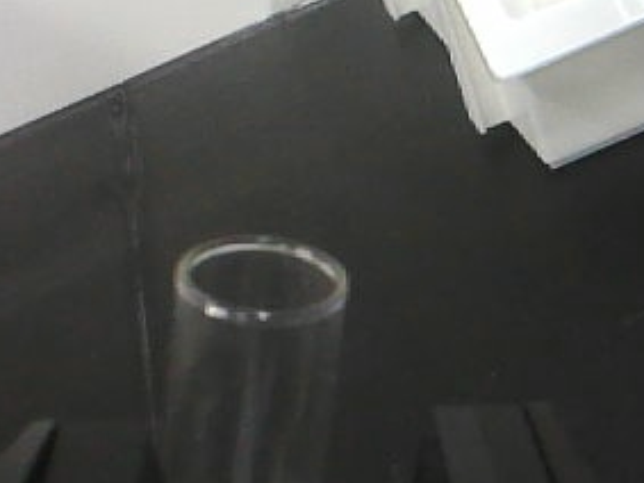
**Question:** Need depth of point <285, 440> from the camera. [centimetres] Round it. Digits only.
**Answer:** 13

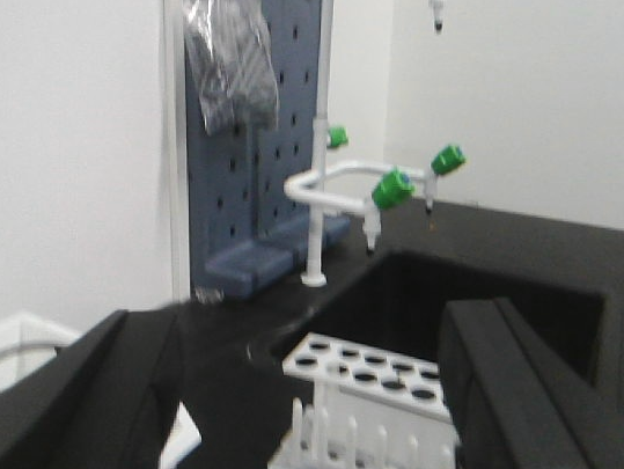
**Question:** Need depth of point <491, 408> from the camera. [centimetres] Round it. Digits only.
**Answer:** 9

